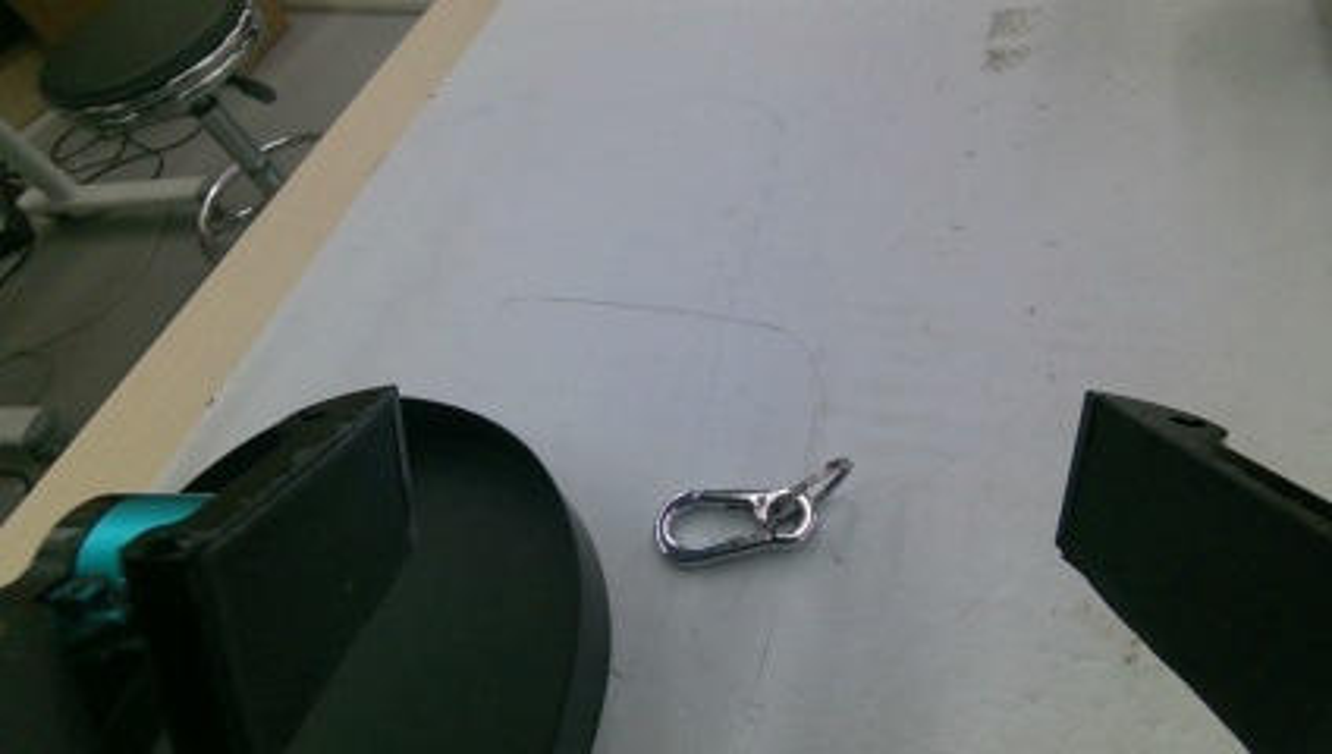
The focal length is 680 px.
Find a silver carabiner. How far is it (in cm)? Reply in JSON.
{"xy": [783, 510], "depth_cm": 20.4}
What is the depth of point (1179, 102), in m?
0.273
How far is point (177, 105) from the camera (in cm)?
96.1
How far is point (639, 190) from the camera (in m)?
0.303
